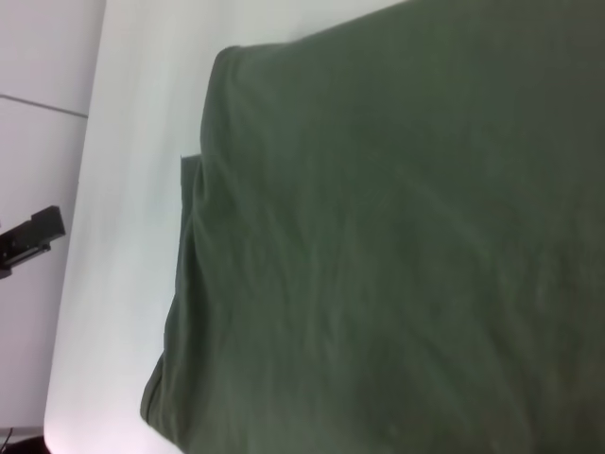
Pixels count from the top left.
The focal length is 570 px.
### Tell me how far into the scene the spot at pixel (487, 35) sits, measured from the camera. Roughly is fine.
9in

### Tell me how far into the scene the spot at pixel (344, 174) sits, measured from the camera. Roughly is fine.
11in

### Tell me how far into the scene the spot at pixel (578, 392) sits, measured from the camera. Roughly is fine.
7in

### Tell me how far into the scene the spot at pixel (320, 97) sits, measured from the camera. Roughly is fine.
12in

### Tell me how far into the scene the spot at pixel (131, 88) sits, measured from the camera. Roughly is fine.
23in

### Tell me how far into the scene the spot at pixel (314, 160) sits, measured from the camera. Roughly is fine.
12in

